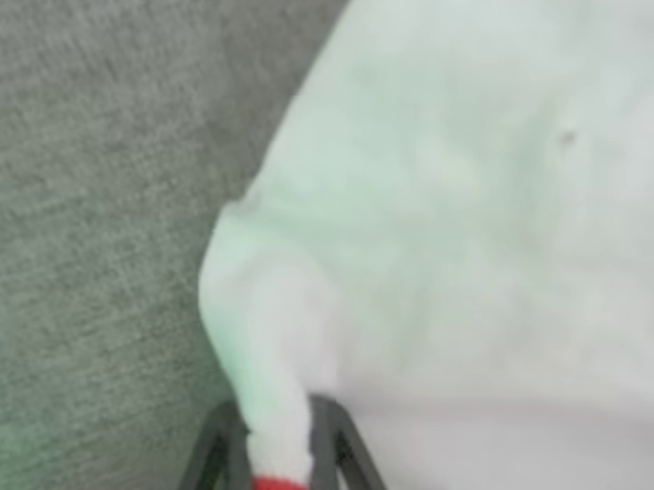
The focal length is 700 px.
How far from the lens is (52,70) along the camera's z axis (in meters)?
0.099

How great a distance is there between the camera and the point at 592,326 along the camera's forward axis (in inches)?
3.89

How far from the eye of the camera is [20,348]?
3.58 inches

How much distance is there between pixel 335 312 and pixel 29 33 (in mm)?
57

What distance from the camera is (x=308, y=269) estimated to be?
3.71 inches

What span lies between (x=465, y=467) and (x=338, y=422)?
2.1 centimetres

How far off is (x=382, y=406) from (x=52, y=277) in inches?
1.91

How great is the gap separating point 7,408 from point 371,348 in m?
0.050

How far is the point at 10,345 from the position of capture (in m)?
0.091

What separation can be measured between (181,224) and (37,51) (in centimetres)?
3.0

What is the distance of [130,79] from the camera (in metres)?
0.101

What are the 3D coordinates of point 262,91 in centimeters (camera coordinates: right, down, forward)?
(-0.9, -2.1, 10.5)

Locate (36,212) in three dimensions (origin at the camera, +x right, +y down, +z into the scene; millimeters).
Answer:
(-39, -4, 95)

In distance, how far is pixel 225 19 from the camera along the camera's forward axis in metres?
0.106

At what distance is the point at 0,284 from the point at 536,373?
7.4 centimetres

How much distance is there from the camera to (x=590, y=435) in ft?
0.320

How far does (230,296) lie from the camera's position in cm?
9.1

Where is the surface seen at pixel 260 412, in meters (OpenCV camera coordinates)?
(-0.008, 0.021, 0.085)
